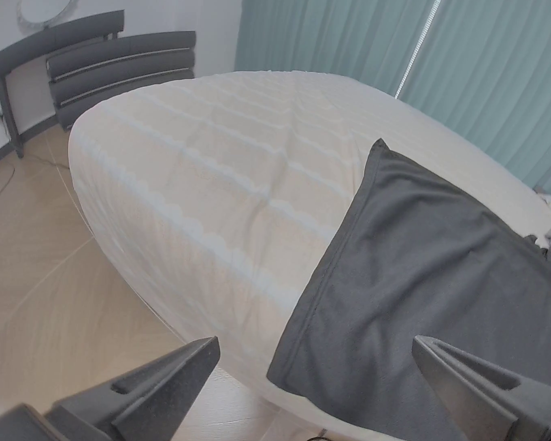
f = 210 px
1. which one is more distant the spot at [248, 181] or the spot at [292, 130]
That's the spot at [292, 130].
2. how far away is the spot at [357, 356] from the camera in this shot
4.9 in.
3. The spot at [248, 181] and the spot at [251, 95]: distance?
I get 12.8 in.
